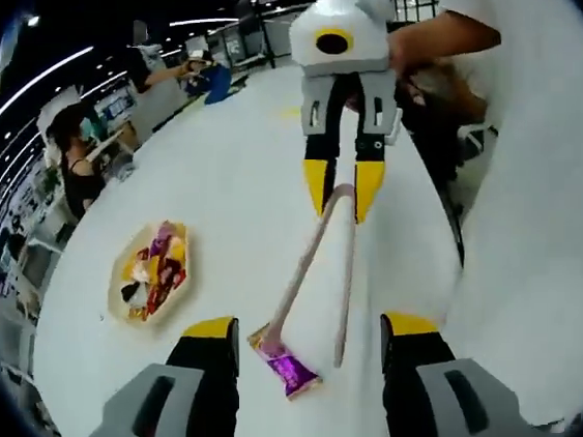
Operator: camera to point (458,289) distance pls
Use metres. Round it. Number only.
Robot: 0.19
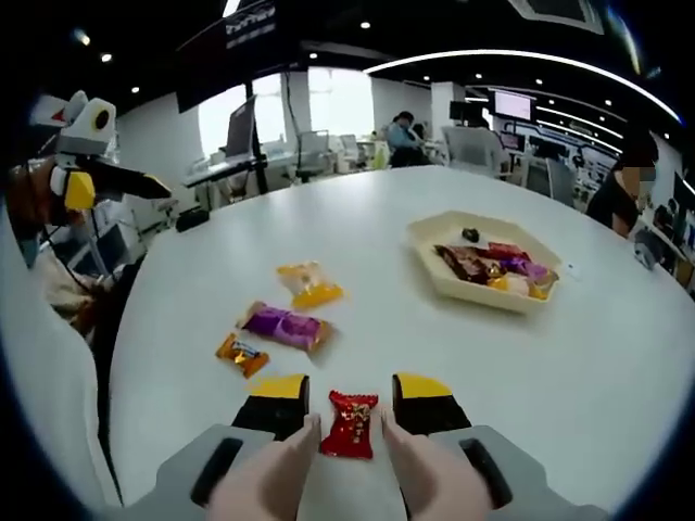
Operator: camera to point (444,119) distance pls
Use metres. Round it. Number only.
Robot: 4.61
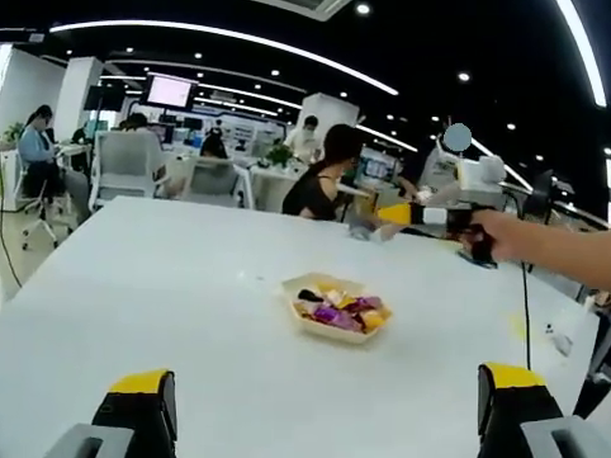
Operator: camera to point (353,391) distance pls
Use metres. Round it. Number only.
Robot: 0.30
